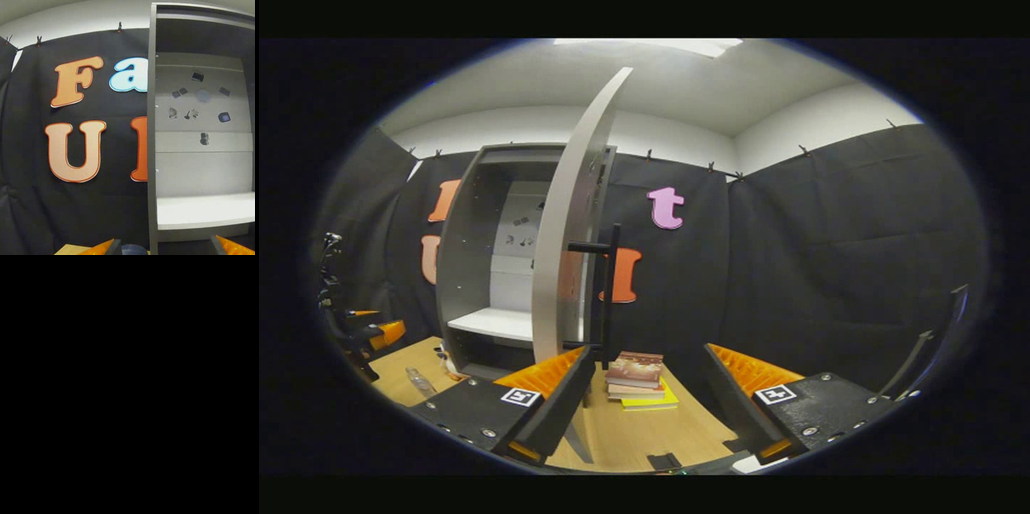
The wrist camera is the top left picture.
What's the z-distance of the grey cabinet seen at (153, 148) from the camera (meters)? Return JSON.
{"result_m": 0.315}
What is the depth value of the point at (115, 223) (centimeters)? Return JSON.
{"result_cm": 70.6}
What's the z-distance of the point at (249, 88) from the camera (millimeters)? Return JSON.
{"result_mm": 566}
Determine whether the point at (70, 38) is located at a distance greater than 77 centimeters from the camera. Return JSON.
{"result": true}
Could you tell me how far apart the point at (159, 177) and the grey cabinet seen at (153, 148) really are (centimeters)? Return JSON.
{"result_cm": 29.8}
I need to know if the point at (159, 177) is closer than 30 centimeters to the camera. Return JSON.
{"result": false}
